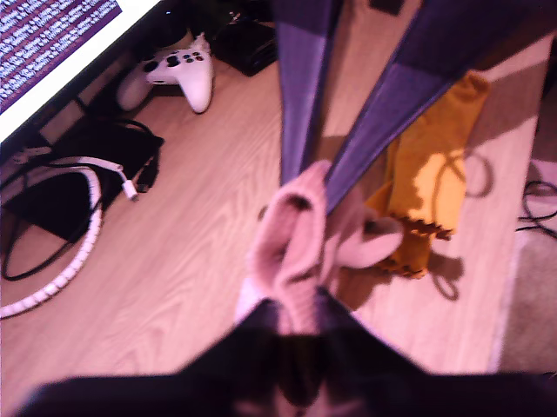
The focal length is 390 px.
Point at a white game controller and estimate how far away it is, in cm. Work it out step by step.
Pixel: (186, 69)
Endpoints: (131, 71), (212, 73)
Size in the image = sqrt((212 - 131)^2 + (73 - 71)^2) = 81 px
Real size: about 12.5 cm
Distance = focal length * real size / size in the image = 390 * 12.5 / 81 = 60.2 cm
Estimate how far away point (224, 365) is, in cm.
8.4
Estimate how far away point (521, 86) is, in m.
0.455
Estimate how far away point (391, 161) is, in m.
0.419
